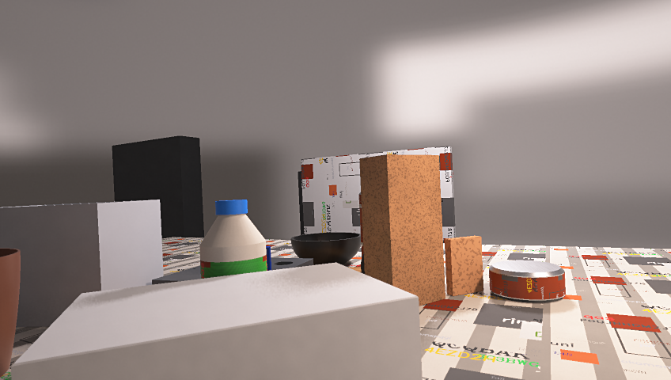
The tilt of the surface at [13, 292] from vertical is 5°.
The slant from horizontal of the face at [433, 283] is 90°.
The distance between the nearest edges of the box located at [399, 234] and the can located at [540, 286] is 0.060 meters.
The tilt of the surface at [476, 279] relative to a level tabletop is 90°.
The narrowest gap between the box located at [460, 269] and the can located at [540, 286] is 0.008 meters.
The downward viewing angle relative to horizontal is 0°.
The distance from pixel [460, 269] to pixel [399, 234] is 0.113 meters.
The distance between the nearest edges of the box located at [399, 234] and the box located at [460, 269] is 0.015 meters.
